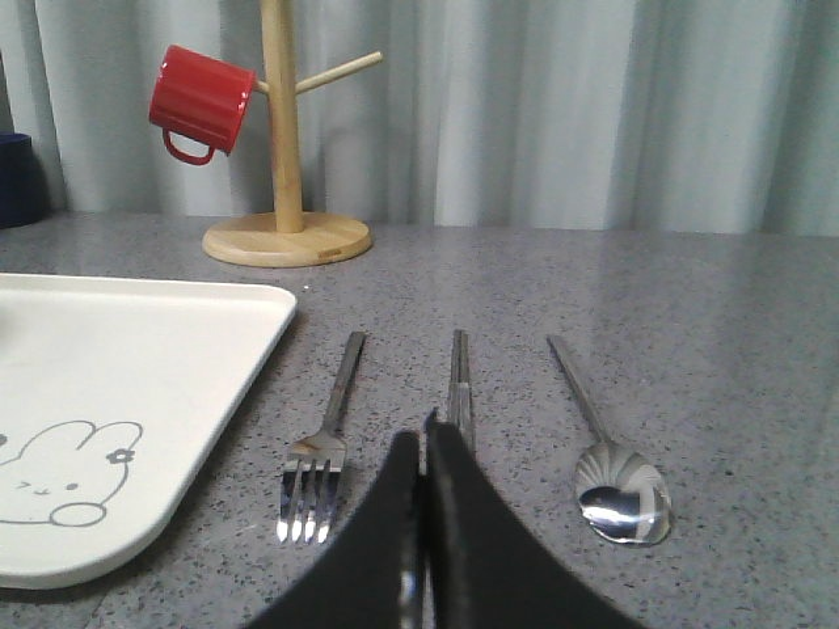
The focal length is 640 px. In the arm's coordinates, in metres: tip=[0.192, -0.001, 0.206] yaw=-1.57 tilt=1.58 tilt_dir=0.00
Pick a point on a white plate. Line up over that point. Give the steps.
White plate: pixel (126, 374)
Spot straight below the gripper: below the image
Error right in the image ~ -0.161 m
Error up in the image ~ 0.219 m
Image right, in the arm's axes = (cos(yaw), sin(yaw)) = (cos(-1.57), sin(-1.57)) = (0.001, -1.000)
Image up, in the arm's axes = (-sin(yaw), cos(yaw)) = (1.000, 0.001)
Move = error right * image right + error up * image up = -0.161 * (0.001, -1.000) + 0.219 * (1.000, 0.001) = (0.219, 0.161) m
New position = tip + move = (0.192, -0.001) + (0.219, 0.161) = (0.411, 0.160) m
Distance to move = sqrt(0.219**2 + 0.161**2) = 0.272 m
Lined up before moving (within 0.02 m)? 0.272 >= 0.02, so no
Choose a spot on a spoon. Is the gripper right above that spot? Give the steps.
Spoon: pixel (622, 492)
Spot straight below the gripper: below the image
Error right in the image ~ 0.081 m
Error up in the image ~ 0.122 m
Image right, in the arm's axes = (cos(yaw), sin(yaw)) = (cos(-1.57), sin(-1.57)) = (0.001, -1.000)
Image up, in the arm's axes = (-sin(yaw), cos(yaw)) = (1.000, 0.001)
Move = error right * image right + error up * image up = 0.081 * (0.001, -1.000) + 0.122 * (1.000, 0.001) = (0.122, -0.081) m
New position = tip + move = (0.192, -0.001) + (0.122, -0.081) = (0.314, -0.082) m
Distance to move = sqrt(0.122**2 + (-0.081)**2) = 0.146 m
Lined up (within 0.02 m)? 0.146 >= 0.02, so no
